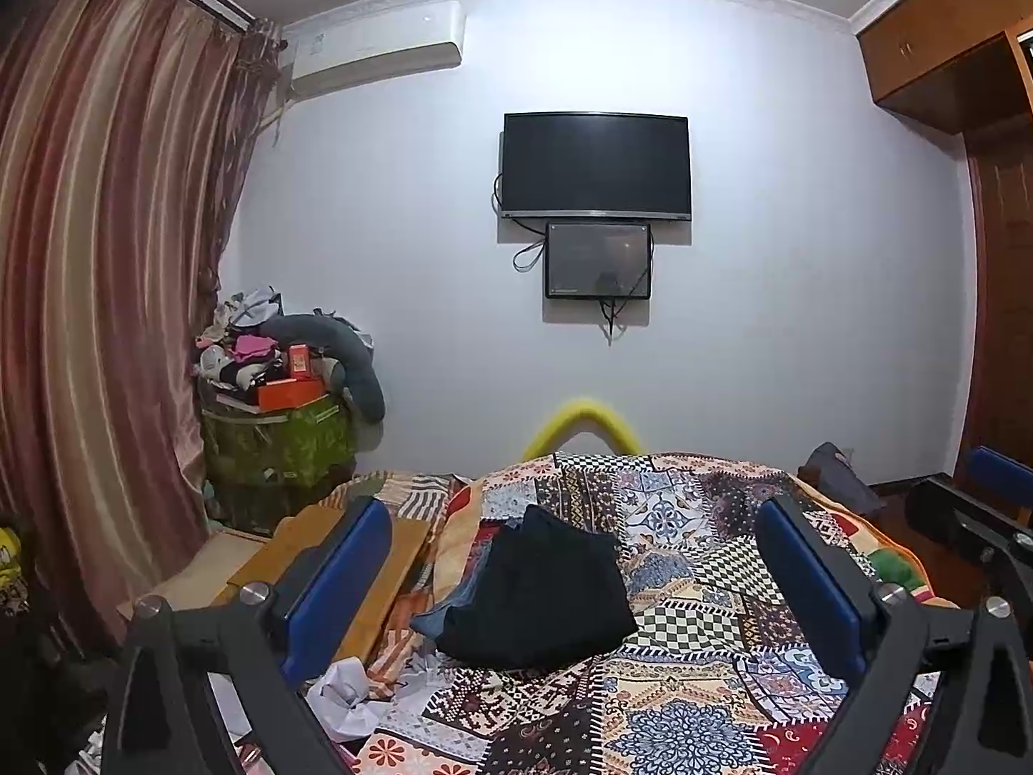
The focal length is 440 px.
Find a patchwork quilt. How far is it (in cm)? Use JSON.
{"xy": [686, 722], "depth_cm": 30.5}
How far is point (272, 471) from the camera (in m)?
1.298
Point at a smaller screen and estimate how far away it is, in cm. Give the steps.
Pixel: (599, 260)
Edge pixels: (543, 262), (651, 264)
Apparent size = √((651 - 543)² + (264 - 262)²) = 108 px
Actual size ≈ 39.7 cm
Distance from the camera = focal length × actual size / apparent size = 440 × 39.7 / 108 = 161.7 cm
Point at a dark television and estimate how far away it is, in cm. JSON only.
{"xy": [597, 165], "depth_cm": 149.8}
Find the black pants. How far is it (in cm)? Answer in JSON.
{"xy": [536, 601], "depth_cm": 59.5}
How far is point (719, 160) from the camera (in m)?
1.558
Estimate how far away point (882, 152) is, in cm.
152.7
